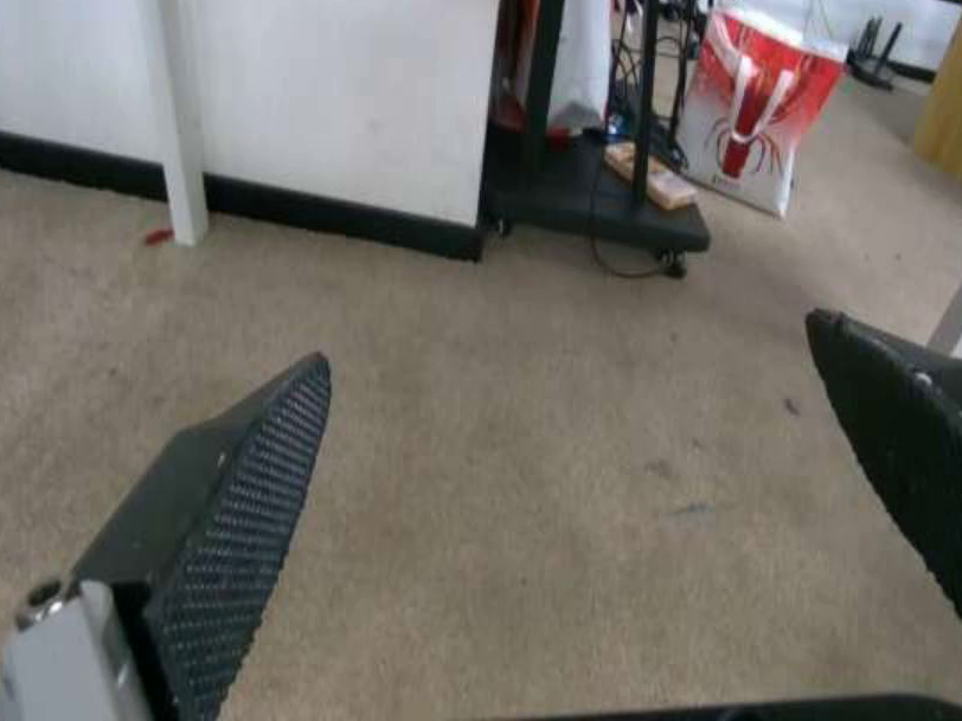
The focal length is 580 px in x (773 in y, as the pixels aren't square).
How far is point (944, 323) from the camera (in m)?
0.925
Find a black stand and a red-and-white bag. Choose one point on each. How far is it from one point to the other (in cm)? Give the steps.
Black stand: pixel (558, 190), depth ~ 101.1 cm
Red-and-white bag: pixel (763, 83), depth ~ 121.4 cm
Difference in the image plane ~ 49.2 cm
Depth difference = 121.4 - 101.1 = 20.3 cm
Total distance = sqrt(difference in the image plane**2 + depth difference**2) = sqrt(49.2**2 + 20.3**2) = 53.2 cm
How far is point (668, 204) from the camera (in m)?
1.033
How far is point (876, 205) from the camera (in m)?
1.511
